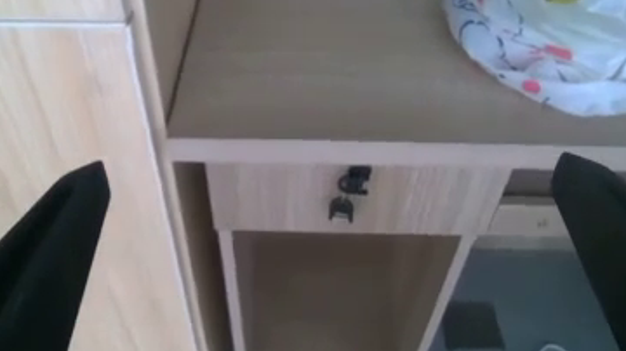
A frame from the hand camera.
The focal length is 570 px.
Is the spot at (x=567, y=52) set back farther from the camera than the spot at (x=404, y=44)?
No

Is the spot at (x=395, y=331) set back farther from the camera than the spot at (x=369, y=66)?
Yes

How far into the scene is the spot at (x=310, y=25), counting from the camera? Roughly is fine. Spell it out.
Six hundred twenty-two millimetres

Is the spot at (x=353, y=99) in excess of 1300 millimetres from the lens?
No

